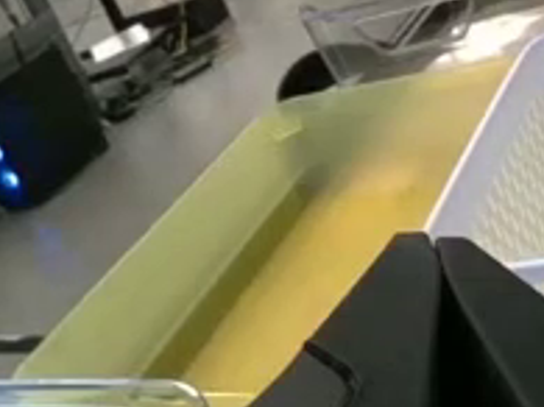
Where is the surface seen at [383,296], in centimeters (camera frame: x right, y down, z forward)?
(1.1, 0.9, 8.8)

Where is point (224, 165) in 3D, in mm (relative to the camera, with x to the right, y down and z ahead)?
(-27, -23, 541)

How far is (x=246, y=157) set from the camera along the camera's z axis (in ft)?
1.83

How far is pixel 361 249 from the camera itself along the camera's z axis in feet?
1.66

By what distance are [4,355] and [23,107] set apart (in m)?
1.38

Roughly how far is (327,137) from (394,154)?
0.05 m

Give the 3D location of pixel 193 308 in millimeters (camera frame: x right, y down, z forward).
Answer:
(-40, 55, 497)

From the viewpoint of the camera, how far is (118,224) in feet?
10.45

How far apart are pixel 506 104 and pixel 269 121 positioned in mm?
220

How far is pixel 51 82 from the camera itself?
3.86 m

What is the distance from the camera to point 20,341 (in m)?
2.67

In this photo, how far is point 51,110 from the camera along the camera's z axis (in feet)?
12.65

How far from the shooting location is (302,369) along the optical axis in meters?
0.07

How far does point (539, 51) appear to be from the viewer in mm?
415

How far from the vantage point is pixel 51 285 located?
2.93 meters

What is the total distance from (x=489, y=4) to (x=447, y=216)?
0.51 meters
